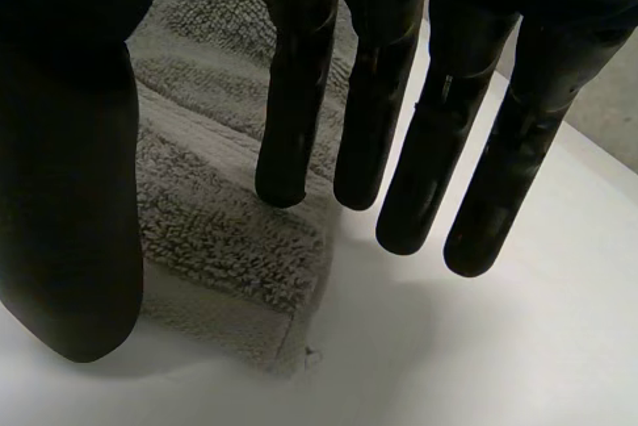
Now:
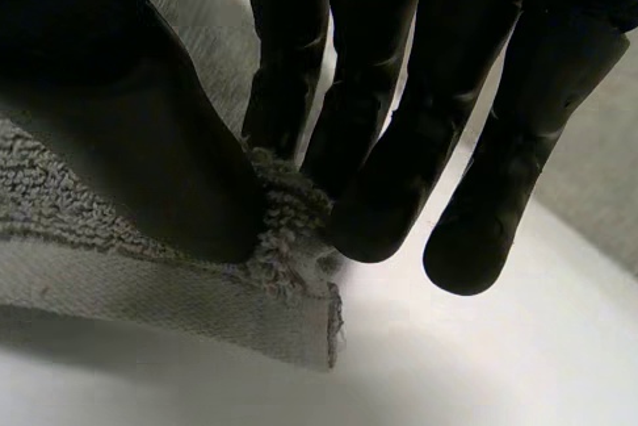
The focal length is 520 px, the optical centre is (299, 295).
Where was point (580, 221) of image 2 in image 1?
[587, 124]
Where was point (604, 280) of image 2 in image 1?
[613, 178]
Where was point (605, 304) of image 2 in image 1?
[617, 198]
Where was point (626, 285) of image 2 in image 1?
[633, 183]
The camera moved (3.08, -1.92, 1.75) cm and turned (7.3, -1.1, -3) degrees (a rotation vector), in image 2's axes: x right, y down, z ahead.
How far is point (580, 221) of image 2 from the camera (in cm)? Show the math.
Match in image 1: (587, 124)
Lens distortion: small
Corrected for the turn = (587, 124) rotated by (-7.3, 1.1, 3) degrees = (598, 208)
Parallax in x = 598 - 580 = 18 px
Pixels from centre = 598 - 299 = 299 px
Depth = (focal length * move right - pixels from centre * move ahead) / parallax = (520 * 3.08 - 299 * 1.75) / 18 = (1601.6 - 523.25) / 18 = 1078.35 / 18 = 59.9 cm
